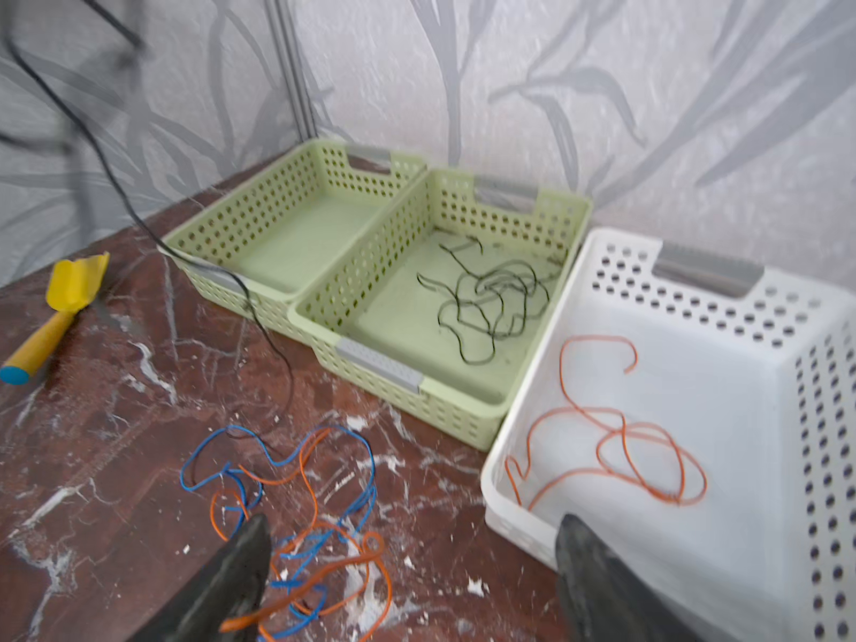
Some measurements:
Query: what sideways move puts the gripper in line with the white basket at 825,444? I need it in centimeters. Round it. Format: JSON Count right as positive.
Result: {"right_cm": 31}
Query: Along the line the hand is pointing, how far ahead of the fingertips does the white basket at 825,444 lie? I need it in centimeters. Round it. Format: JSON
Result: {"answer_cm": 14}
